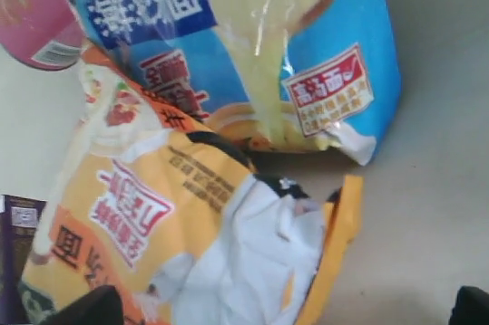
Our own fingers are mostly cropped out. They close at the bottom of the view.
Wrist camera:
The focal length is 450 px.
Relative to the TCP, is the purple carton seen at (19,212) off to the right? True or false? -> False.
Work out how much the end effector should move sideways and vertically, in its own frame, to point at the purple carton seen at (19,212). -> Left by 0.158 metres and down by 0.029 metres.
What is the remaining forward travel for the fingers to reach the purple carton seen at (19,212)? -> 0.149 metres.
